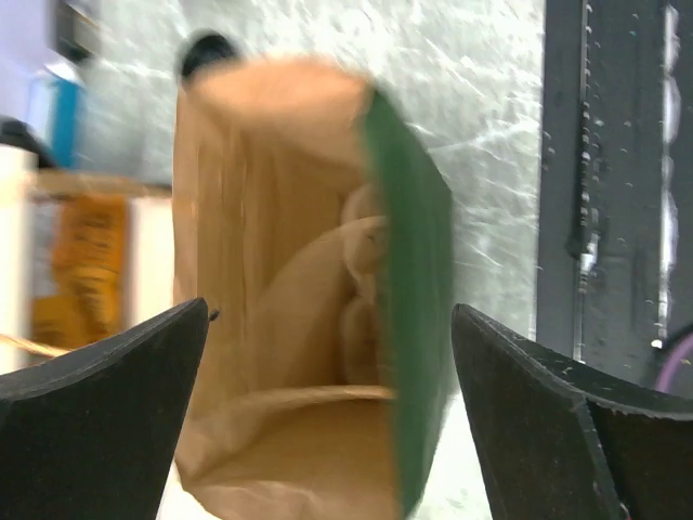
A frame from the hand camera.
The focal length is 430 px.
forward gap from the jaw tips along the gripper's pointing direction to the paper bag seen at (282, 217):
0.148 metres
